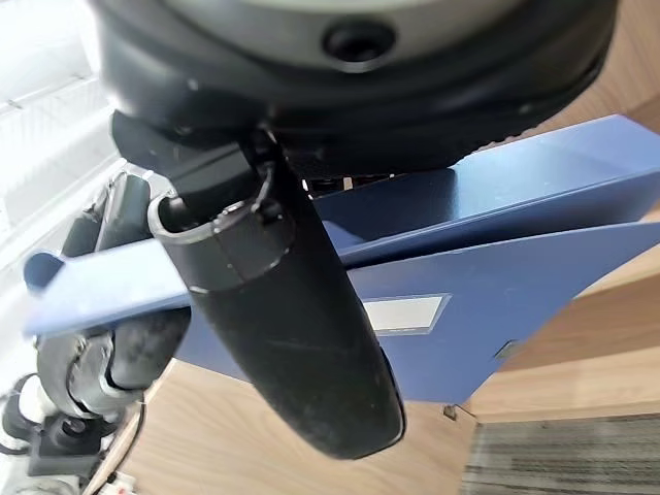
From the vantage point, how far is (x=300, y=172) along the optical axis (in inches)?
3.25

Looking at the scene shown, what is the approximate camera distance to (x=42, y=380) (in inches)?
6.12

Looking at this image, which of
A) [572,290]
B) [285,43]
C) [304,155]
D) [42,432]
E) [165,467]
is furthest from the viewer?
[165,467]

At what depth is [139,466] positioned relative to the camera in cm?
45.4

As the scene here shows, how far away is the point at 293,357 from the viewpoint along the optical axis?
7.3cm

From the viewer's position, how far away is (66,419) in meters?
0.203

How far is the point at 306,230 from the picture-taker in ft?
0.218

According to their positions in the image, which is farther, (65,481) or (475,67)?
(65,481)

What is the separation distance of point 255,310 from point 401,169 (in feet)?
0.177

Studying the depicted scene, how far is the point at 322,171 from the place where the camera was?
0.274ft

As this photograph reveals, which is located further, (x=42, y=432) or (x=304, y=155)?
(x=42, y=432)

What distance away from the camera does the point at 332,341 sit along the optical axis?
0.240 ft

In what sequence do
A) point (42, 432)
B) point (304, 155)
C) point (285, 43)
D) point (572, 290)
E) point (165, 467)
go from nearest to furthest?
point (285, 43), point (304, 155), point (572, 290), point (42, 432), point (165, 467)

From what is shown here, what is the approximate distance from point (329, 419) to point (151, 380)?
96 mm

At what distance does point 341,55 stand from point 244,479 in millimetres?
630

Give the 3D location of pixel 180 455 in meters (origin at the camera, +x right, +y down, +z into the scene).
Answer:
(-0.226, 0.306, 0.481)

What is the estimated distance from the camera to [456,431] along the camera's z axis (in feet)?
2.462

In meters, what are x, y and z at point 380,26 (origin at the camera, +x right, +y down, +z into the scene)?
(0.007, -0.030, 0.041)

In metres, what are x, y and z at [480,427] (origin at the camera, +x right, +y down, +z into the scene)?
(0.391, 0.441, 0.805)

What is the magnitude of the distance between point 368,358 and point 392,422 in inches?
1.08

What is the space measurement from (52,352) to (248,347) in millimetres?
147

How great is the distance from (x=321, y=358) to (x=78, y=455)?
0.768 feet

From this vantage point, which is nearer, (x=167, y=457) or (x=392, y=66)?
(x=392, y=66)
